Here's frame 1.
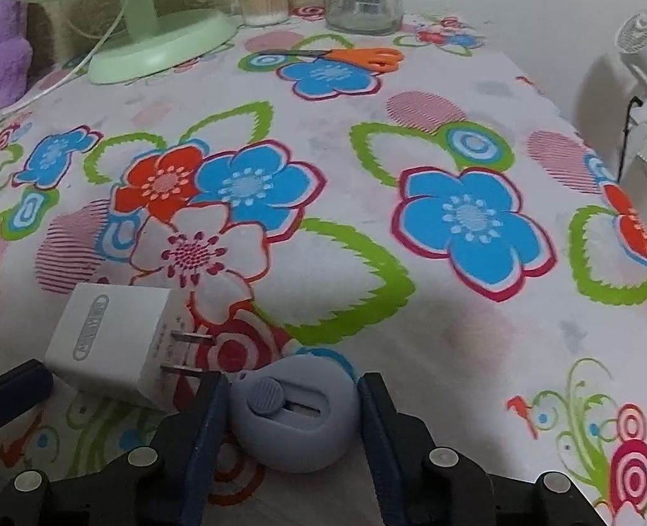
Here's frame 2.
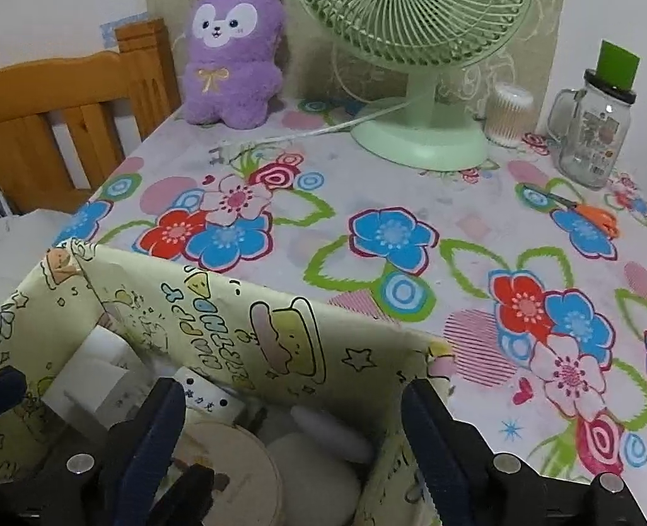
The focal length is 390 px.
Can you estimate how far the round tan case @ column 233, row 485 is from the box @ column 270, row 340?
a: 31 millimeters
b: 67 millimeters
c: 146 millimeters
b
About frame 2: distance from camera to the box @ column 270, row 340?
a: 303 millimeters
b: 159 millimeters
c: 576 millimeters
b
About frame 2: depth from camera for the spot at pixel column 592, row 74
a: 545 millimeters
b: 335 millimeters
b
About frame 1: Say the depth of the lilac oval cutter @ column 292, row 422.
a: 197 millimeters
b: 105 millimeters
b
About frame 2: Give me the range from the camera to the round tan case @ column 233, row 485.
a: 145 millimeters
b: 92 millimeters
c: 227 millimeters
a
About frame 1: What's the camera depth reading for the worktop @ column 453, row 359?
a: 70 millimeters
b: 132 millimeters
b
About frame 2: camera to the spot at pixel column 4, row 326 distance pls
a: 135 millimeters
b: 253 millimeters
a
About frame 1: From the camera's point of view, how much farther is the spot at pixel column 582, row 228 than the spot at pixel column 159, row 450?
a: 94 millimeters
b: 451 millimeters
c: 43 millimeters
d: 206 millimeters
a
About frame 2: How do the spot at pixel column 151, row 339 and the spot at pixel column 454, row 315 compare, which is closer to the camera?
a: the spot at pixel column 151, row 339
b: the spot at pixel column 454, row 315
a
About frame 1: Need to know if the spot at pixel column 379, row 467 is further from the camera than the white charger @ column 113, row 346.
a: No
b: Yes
a
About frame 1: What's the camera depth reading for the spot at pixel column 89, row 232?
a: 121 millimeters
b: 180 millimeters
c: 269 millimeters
b
